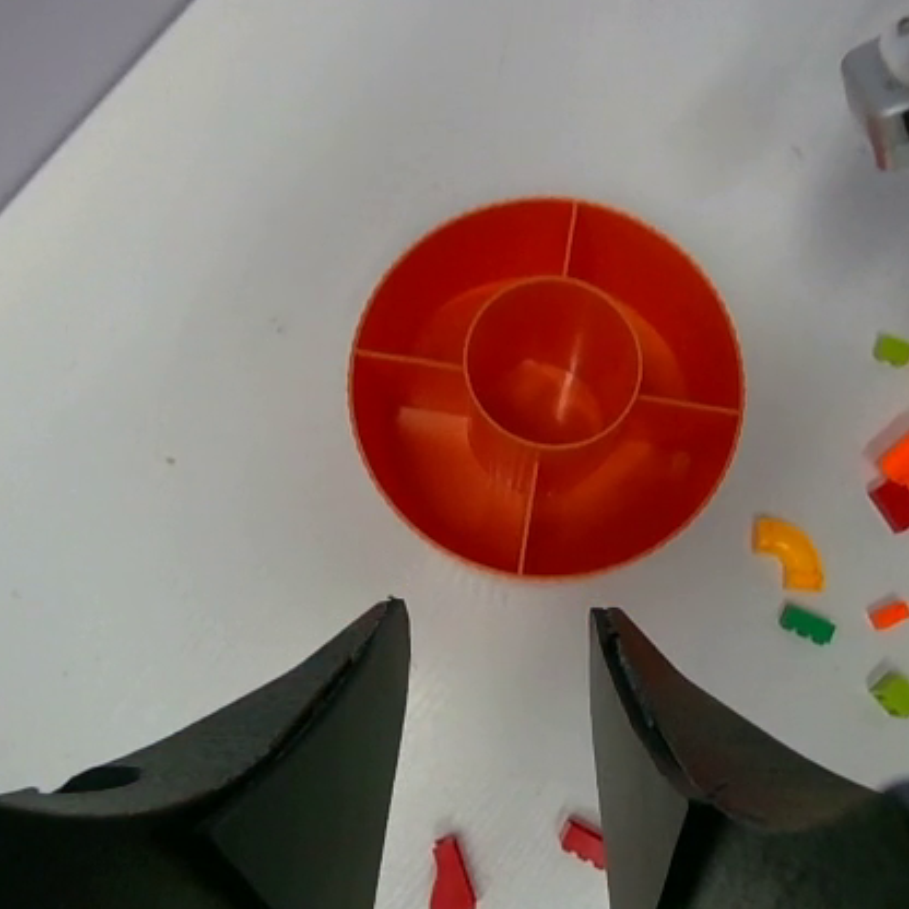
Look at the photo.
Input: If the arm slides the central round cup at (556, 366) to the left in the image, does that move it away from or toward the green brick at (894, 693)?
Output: away from
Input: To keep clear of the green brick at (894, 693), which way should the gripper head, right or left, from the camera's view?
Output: left
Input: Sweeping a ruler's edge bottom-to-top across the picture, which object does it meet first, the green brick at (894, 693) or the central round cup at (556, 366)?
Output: the green brick
